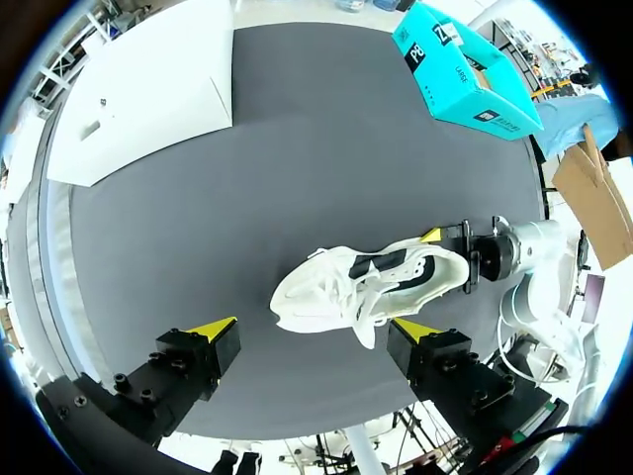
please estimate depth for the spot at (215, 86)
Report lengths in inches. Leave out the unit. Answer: 6.8
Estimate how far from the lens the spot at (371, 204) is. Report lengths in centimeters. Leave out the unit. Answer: 32.8
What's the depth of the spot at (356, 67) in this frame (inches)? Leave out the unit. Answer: 12.1
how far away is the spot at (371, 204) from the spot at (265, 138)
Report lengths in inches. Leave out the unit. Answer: 8.0
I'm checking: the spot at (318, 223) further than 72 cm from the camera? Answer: No
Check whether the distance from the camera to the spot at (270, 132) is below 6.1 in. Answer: No
